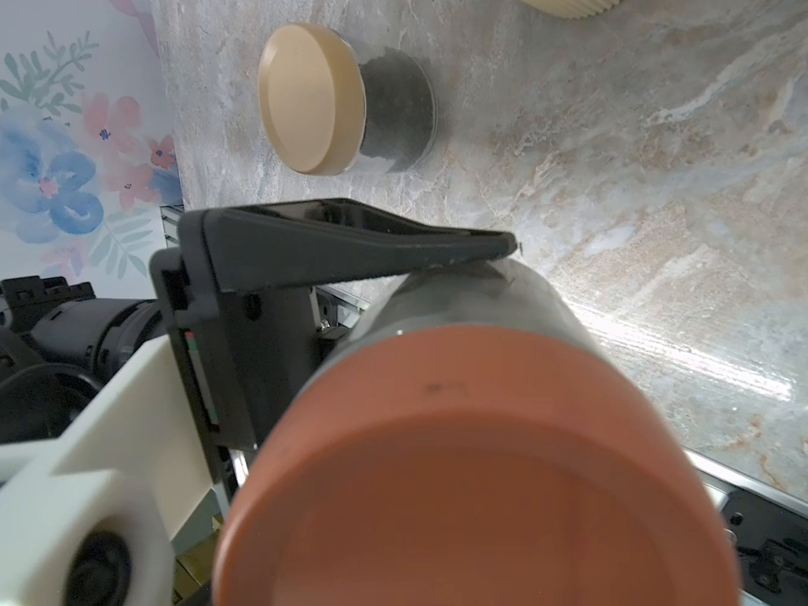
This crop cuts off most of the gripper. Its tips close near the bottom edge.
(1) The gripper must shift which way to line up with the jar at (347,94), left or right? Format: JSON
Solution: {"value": "left"}
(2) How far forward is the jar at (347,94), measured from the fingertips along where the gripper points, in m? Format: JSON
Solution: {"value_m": 0.232}
